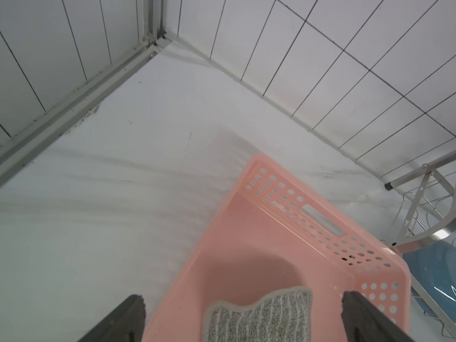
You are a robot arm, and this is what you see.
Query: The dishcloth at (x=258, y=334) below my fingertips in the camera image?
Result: Yes.
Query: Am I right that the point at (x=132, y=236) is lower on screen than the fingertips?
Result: No.
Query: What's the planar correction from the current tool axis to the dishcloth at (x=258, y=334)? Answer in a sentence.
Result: Aligning the claw with the dishcloth at (x=258, y=334) in gripper coordinates takes 2.8 centimetres to the right and 15.9 centimetres down.
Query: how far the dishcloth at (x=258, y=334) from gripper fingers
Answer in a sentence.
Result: The dishcloth at (x=258, y=334) lies roughly 17.7 centimetres from the fingertips.
